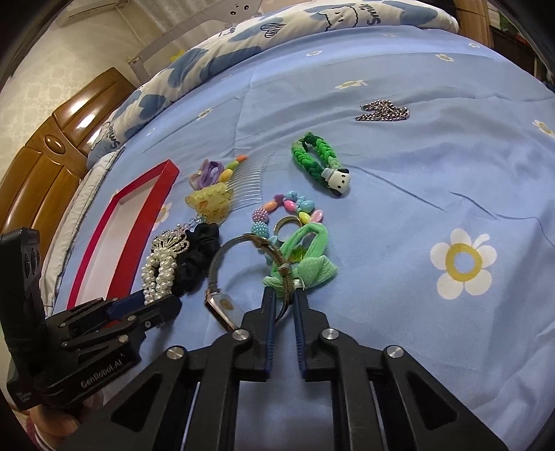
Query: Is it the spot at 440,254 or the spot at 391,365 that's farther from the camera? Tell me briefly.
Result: It would be the spot at 440,254.
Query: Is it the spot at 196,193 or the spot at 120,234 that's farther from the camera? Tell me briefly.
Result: It would be the spot at 120,234.
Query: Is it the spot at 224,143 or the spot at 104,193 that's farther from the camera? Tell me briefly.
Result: It would be the spot at 104,193.
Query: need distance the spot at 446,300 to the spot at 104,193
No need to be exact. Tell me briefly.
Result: Somewhere around 81 centimetres.
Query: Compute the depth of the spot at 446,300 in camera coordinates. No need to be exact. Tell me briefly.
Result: Its depth is about 9 centimetres.
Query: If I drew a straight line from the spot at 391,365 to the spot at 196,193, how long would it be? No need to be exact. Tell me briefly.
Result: Somewhere around 19 centimetres.
